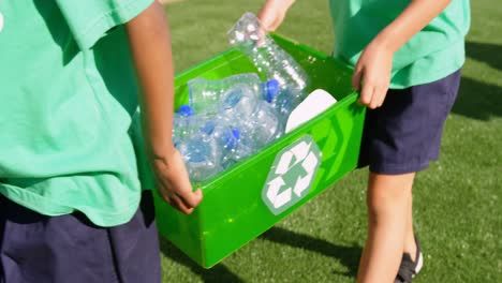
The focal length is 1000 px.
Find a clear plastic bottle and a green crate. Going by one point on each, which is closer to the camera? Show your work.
Clear plastic bottle: pixel (220, 87), depth ≈ 209.9 cm
Green crate: pixel (257, 174), depth ≈ 174.1 cm
Comparison: 174.1 < 209.9
Answer: green crate
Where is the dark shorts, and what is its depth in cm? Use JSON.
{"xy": [408, 127], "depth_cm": 199.9}
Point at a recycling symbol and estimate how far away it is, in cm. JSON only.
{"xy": [291, 175], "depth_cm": 180.2}
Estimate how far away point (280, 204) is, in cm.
182.1
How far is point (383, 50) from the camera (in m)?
1.79
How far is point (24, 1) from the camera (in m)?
1.46
